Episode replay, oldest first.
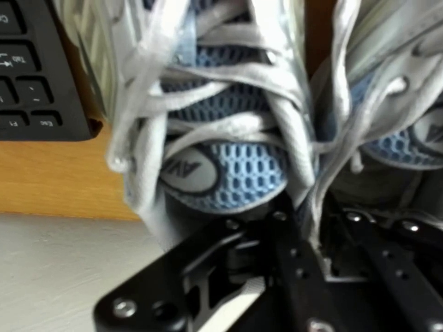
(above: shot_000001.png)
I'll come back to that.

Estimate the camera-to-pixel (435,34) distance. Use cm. About 9.3 centimeters
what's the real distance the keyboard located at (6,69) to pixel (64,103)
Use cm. About 3.0 centimeters
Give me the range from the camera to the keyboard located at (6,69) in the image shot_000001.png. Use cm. About 17.5 centimeters
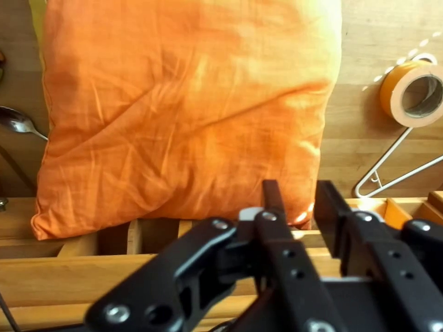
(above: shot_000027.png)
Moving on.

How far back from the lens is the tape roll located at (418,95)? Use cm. About 65.3 centimeters
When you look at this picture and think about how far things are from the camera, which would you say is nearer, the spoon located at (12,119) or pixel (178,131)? Pixel (178,131)
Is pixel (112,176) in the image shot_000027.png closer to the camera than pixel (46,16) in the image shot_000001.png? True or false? False
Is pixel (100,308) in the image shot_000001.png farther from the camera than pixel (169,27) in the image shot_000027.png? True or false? False
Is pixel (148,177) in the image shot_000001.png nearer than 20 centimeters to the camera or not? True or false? True
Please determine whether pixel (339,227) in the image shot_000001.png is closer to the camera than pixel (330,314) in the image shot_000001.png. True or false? False
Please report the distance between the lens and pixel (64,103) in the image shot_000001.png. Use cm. About 19.1 centimeters
